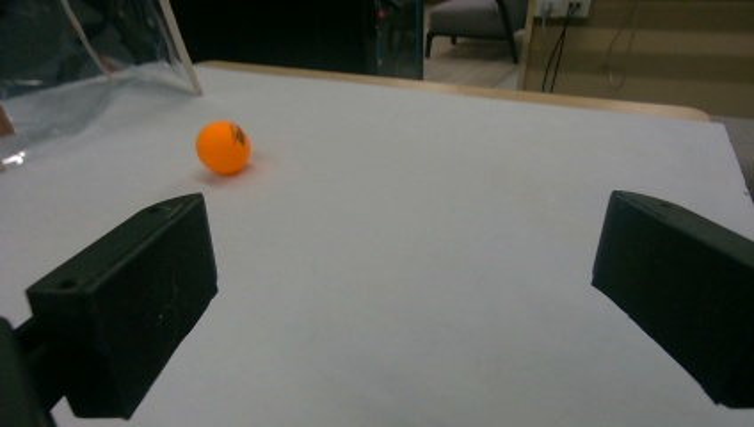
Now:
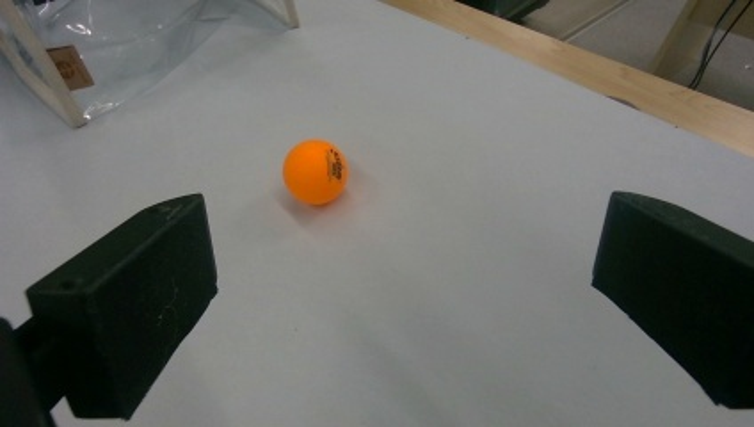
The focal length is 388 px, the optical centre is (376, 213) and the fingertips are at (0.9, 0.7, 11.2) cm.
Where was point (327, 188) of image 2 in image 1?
[234, 153]
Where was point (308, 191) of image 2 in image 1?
[218, 159]
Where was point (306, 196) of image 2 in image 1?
[217, 164]
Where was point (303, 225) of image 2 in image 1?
[218, 188]
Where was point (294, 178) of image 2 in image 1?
[205, 150]
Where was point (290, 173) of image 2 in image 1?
[201, 146]
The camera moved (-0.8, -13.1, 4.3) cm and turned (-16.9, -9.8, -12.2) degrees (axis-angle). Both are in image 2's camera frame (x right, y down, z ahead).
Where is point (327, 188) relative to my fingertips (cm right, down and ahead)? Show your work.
Same point in image 1: (234, 153)
Lens distortion: small
Without the rotation = (234, 153) rotated by (16.9, 9.8, 12.2) degrees = (324, 8)
Parallax in y = 8 - 188 = -180 px
Pixels from centre = 8 - 213 = -205 px
Depth = (focal length · move down - pixels from centre · move ahead) / parallax = (388 · (-13.1) - (-205) · 4.3) / (-180) = (-5082.8 - (-881.5)) / (-180) = -4201.3 / (-180) = 23.3 cm
Right of the camera = (x - centre x) · depth / focal length = (327 - 376) · 23.3 / 388 = -2.9 cm
Down from the camera = (y - centre y) · depth / focal length = (188 - 213) · 23.3 / 388 = -1.5 cm
From the fingertips = (right, down, depth) - fingertips = (-2.9, -1.5, 23.3) - (0.9, 0.7, 11.2) = (-3.8, -2.2, 12.1) cm
Between the fingers? no
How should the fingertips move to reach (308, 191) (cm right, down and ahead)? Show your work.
Same point in image 1: (218, 159)
Lens distortion: small
Without the rotation = (218, 159) rotated by (16.9, 9.8, 12.2) degrees = (307, 12)
Parallax in y = 12 - 191 = -179 px
Pixels from centre = 12 - 213 = -201 px
Depth = (focal length · move down - pixels from centre · move ahead) / parallax = (388 · (-13.1) - (-201) · 4.3) / (-179) = (-5082.8 - (-864.3)) / (-179) = -4218.5 / (-179) = 23.6 cm
Right of the camera = (x - centre x) · depth / focal length = (308 - 376) · 23.6 / 388 = -4.1 cm
Down from the camera = (y - centre y) · depth / focal length = (191 - 213) · 23.6 / 388 = -1.3 cm
From the fingertips = (right, down, depth) - fingertips = (-4.1, -1.3, 23.6) - (0.9, 0.7, 11.2) = (-5.0, -2.0, 12.4) cm
Between the fingers? no
